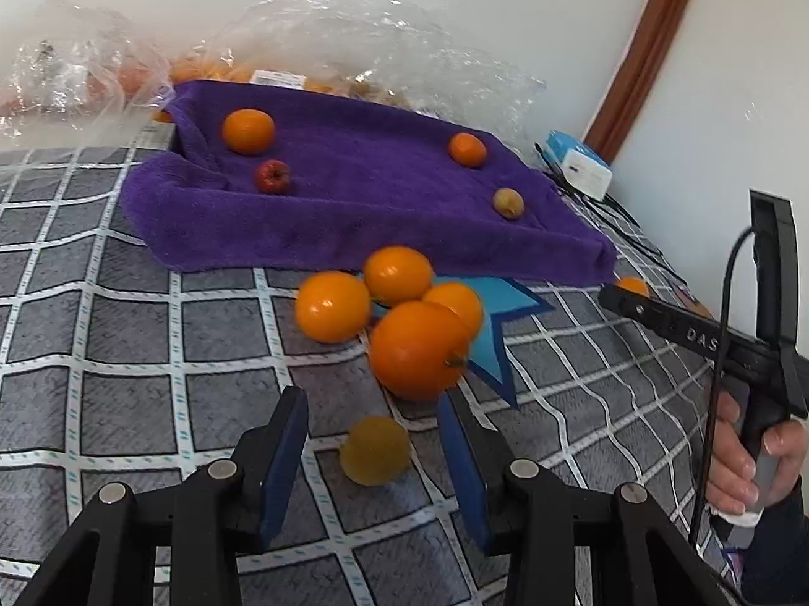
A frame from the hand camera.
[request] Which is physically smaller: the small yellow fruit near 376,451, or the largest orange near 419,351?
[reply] The small yellow fruit.
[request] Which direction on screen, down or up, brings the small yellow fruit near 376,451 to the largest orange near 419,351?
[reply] Up.
